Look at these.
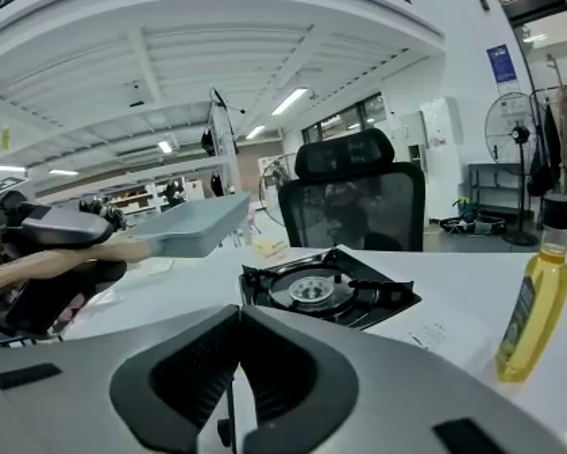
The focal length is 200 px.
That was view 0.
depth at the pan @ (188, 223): 0.36 meters
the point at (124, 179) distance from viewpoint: 0.99 meters
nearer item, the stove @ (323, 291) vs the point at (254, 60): the stove @ (323, 291)
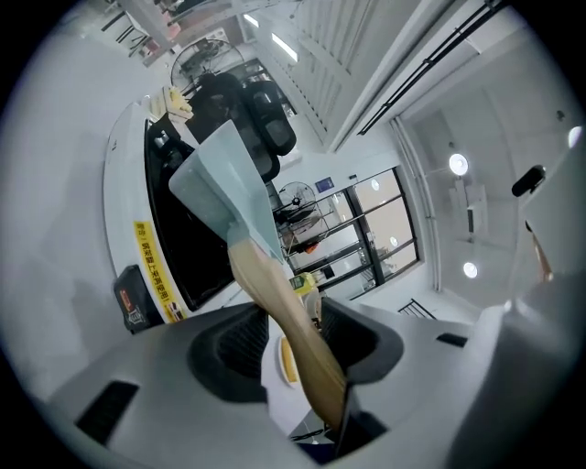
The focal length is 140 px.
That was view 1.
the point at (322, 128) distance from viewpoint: 3.09 meters
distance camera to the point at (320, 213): 3.47 meters
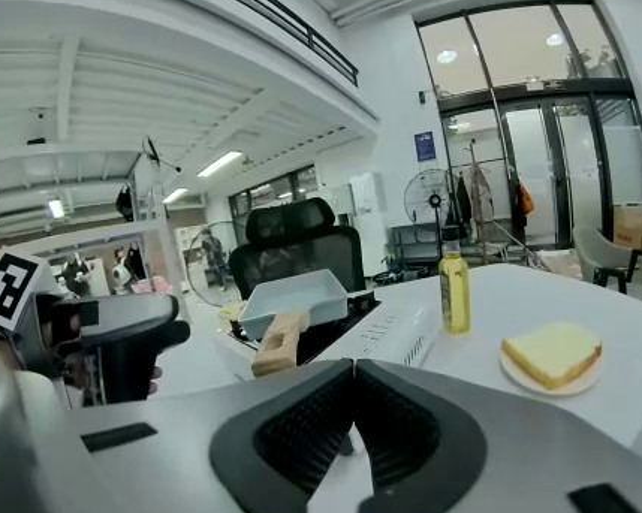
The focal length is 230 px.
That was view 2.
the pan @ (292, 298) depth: 0.47 meters
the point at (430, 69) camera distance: 2.78 meters
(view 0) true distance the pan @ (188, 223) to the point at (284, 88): 3.89 meters
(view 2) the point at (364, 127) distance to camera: 3.14 meters
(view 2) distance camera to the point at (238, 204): 5.14 meters
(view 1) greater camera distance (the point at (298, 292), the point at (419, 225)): the point at (419, 225)
